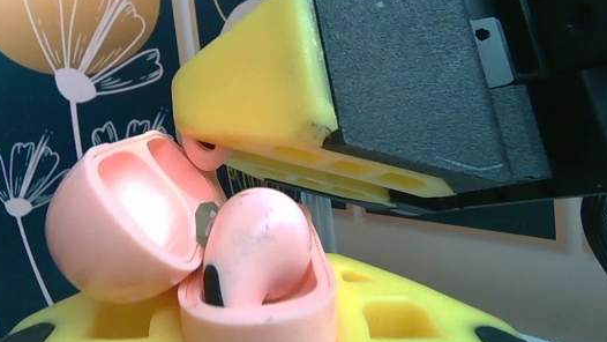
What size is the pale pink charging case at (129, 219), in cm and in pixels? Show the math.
True span ≈ 2.7 cm
Edge pixels: (74, 166), (187, 275)
Apparent span = sqrt((187 - 74)^2 + (275 - 166)^2) = 157 px
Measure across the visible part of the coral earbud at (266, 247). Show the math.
True span ≈ 1.7 cm
Edge pixels: (205, 247), (311, 247)
Apparent span = 311 - 205 = 106 px
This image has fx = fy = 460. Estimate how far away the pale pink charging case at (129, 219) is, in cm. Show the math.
Depth = focal length * true span / apparent span = 460 * 2.7 / 157 = 7.9 cm
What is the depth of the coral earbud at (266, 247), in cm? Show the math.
Depth = focal length * true span / apparent span = 460 * 1.7 / 106 = 7.4 cm
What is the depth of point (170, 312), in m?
0.077
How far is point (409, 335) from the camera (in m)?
0.077
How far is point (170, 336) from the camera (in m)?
0.071
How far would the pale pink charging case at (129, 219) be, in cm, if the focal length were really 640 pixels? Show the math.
Depth = focal length * true span / apparent span = 640 * 2.7 / 157 = 11.0 cm
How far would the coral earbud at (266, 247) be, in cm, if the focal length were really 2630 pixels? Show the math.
Depth = focal length * true span / apparent span = 2630 * 1.7 / 106 = 42.2 cm
